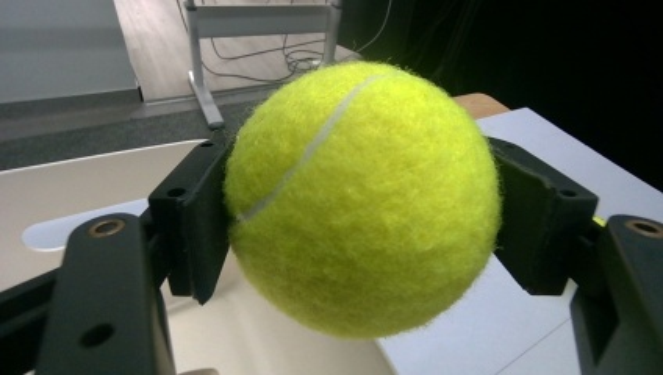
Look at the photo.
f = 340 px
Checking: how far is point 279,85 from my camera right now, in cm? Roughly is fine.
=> Approximately 201 centimeters.
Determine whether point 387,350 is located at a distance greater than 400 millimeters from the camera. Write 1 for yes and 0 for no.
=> 0
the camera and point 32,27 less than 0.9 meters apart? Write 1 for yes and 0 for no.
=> 0
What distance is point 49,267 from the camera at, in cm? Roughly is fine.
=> Estimated at 21 centimeters.
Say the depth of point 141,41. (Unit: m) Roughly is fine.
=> It's about 2.15 meters away.
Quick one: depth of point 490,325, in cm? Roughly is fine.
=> Close to 31 centimeters.
